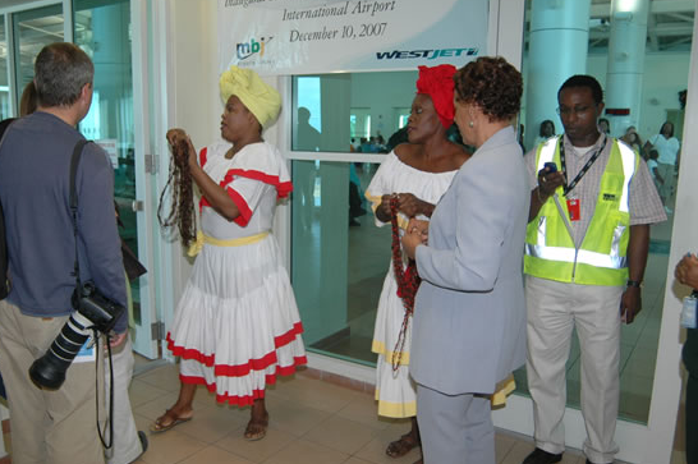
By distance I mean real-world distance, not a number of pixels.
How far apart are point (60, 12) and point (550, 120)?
15.2 feet

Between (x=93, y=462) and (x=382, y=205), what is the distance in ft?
5.08

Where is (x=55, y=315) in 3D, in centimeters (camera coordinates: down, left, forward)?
(27, 97, 181)

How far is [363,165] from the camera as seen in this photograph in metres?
3.50

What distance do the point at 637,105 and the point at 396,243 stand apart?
1375 mm

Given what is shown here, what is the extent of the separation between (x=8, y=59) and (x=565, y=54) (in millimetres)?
5552

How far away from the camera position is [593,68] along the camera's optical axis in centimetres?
276

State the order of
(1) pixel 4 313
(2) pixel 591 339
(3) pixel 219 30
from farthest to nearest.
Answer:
(3) pixel 219 30 → (2) pixel 591 339 → (1) pixel 4 313

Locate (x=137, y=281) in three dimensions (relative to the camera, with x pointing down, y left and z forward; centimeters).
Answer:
(36, 155, 402)

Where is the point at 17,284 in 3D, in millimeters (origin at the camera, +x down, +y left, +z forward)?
(174, 1102, 1813)

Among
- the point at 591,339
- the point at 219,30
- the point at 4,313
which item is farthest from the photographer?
the point at 219,30

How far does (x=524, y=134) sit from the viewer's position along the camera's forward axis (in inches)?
120

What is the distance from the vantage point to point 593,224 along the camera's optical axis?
2.53 m

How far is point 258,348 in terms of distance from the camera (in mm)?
2883

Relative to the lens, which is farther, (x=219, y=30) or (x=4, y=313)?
(x=219, y=30)

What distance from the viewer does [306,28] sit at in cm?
342

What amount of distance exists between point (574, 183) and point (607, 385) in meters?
0.94

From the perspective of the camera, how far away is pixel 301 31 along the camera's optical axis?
11.3 ft

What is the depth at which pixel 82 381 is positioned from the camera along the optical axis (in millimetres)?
1860

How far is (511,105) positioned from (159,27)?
8.95 ft

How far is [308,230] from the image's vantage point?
3.89 meters

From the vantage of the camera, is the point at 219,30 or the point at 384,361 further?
the point at 219,30
